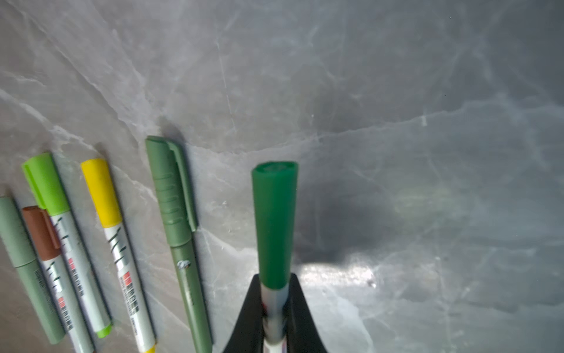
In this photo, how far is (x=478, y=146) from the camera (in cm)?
7.5

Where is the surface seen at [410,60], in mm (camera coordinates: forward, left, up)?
(75, -52, 40)

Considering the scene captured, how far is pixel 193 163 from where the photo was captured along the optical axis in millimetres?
114

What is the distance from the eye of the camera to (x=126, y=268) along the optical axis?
5.44 inches

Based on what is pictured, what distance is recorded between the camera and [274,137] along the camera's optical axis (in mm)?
97

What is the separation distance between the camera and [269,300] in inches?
2.97

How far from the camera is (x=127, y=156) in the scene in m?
0.127

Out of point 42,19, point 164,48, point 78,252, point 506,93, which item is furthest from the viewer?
point 78,252

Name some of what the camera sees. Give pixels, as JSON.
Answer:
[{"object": "dark-green-capped pen", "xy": [275, 223]}]

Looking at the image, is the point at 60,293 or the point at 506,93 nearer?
the point at 506,93

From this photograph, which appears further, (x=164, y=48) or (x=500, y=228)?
(x=164, y=48)

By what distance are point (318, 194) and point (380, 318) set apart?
0.067 m

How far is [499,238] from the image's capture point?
0.079m

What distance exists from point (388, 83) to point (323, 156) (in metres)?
0.037

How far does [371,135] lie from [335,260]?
0.195 feet

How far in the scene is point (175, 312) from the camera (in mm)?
144

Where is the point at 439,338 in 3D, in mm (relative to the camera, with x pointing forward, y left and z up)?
(93, -77, -73)

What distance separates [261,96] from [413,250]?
9.5 centimetres
